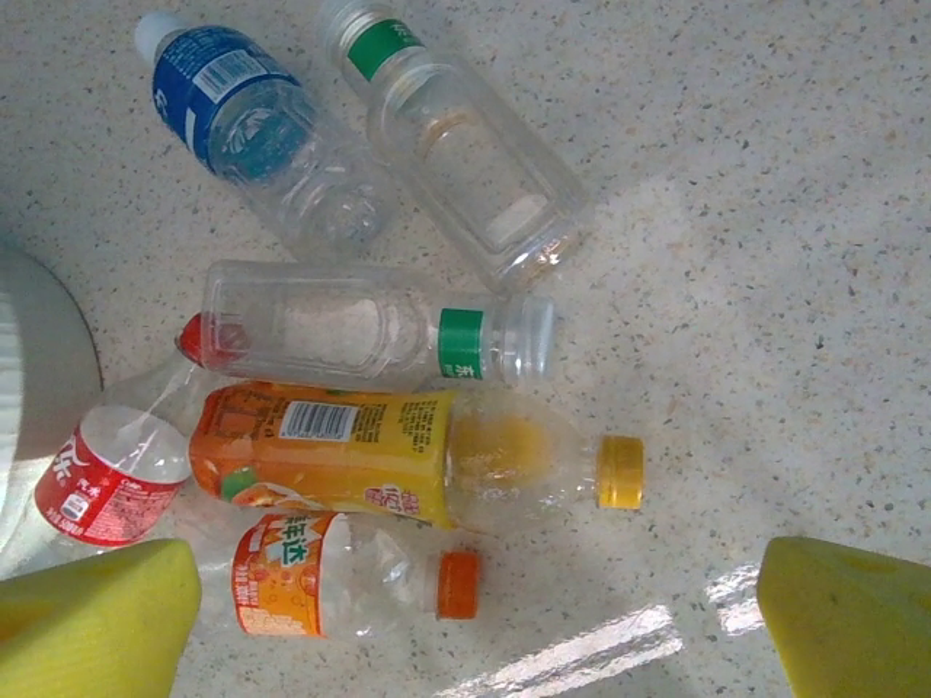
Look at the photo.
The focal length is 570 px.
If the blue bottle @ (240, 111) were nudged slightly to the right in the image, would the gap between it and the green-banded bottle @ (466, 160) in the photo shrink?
Yes.
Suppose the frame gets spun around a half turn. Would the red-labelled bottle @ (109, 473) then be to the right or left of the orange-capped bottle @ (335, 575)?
Right.
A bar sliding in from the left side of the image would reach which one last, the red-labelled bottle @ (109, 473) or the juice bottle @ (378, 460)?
The juice bottle.
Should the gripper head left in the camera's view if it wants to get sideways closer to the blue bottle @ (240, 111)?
Yes.
